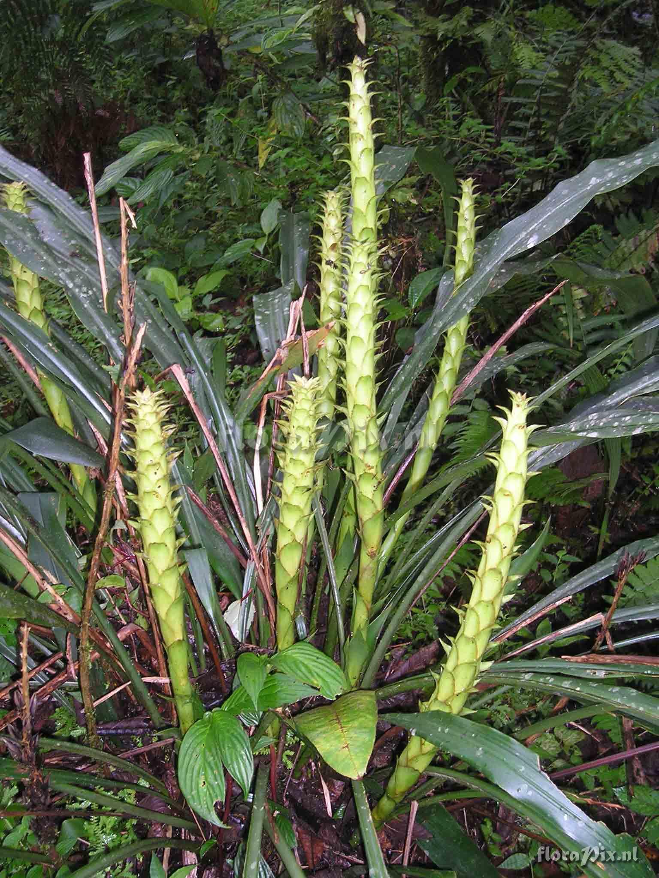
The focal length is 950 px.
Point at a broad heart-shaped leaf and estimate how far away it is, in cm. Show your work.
Location: (212, 761)
Endpoints: (200, 815), (226, 711)
Apparent size = √((226 − 200)² + (815 − 711)²) = 107 px
Real size ≈ 10.1 cm
Distance from the camera = focal length × real size ÷ apparent size = 950 × 10.1 ÷ 107 = 89.7 cm
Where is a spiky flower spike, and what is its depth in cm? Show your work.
Location: (363, 356)
Endpoints: (358, 58), (358, 677)
Apparent size = 677 − 58 = 619 px
Real size ≈ 65.1 cm
Distance from the camera = focal length × real size ÷ apparent size = 950 × 65.1 ÷ 619 = 99.9 cm
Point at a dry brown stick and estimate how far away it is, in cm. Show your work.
Location: (104, 534)
Endpoints: (89, 744), (142, 326)
Apparent size = √((142 − 89)² + (744 − 326)²) = 421 px
Real size ≈ 41.5 cm
Distance from the camera = focal length × real size ÷ apparent size = 950 × 41.5 ÷ 421 = 93.6 cm
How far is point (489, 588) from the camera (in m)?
0.868
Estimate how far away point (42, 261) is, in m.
1.099
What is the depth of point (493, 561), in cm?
85.8
